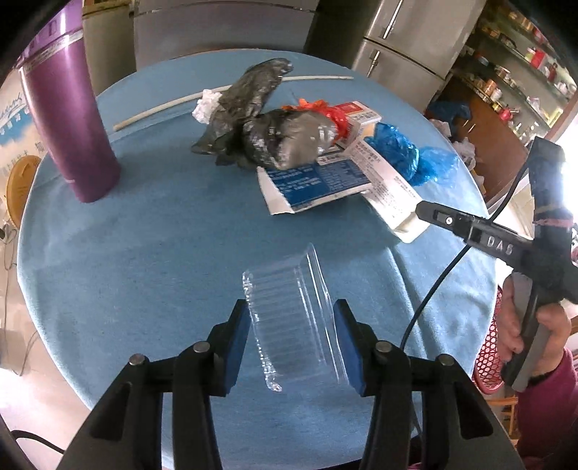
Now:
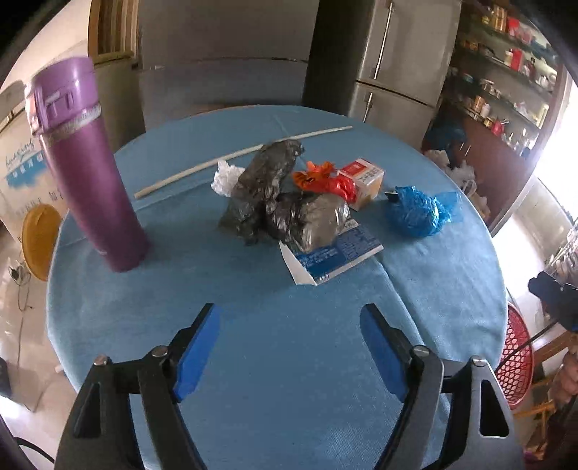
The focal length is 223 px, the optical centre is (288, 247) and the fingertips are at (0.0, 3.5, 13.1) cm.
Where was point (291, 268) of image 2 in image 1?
[266, 194]
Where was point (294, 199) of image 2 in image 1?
[275, 116]
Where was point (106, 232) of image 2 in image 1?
[75, 158]
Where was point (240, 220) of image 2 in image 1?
[214, 139]
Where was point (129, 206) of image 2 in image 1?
[102, 130]
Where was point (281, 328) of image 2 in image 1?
[250, 260]
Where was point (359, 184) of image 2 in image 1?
[352, 122]
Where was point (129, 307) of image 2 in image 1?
[93, 238]
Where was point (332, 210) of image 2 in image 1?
[316, 125]
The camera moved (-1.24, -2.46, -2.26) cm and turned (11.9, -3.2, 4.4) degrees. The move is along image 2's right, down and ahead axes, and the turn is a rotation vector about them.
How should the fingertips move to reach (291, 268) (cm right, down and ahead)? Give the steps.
Same point in image 1: (266, 194)
Lens distortion: small
With the camera's turn undone = (266, 194) rotated by (-11.9, 3.2, -4.4) degrees = (277, 243)
Parallax in y = 243 - 268 = -25 px
Pixels from centre = 243 - 247 = -4 px
Depth = (focal length * move down - pixels from centre * move ahead) / parallax = (223 * (-2.46) - (-4) * (-2.26)) / (-25) = (-548.58 - 9.04) / (-25) = -557.62 / (-25) = 22.3 cm
Right of the camera = (x - centre x) * depth / focal length = (291 - 288) * 22.3 / 223 = 0.3 cm
Down from the camera = (y - centre y) * depth / focal length = (268 - 247) * 22.3 / 223 = 2.1 cm
Offset = (right, down, depth) - fingertips = (0.3, 2.1, 22.3) - (0.0, 3.5, 13.1) = (0.3, -1.4, 9.2) cm
Between the fingers? no
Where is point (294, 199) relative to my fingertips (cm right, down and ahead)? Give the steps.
Same point in image 1: (275, 116)
Lens distortion: too large to triangulate
Depth ≈ 18.7 cm
Right of the camera = (x - centre x) * depth / focal length = (294 - 288) * 18.7 / 223 = 0.5 cm
Down from the camera = (y - centre y) * depth / focal length = (199 - 247) * 18.7 / 223 = -4.0 cm
Offset = (right, down, depth) - fingertips = (0.5, -4.0, 18.7) - (0.0, 3.5, 13.1) = (0.5, -7.5, 5.6) cm
Between the fingers? no
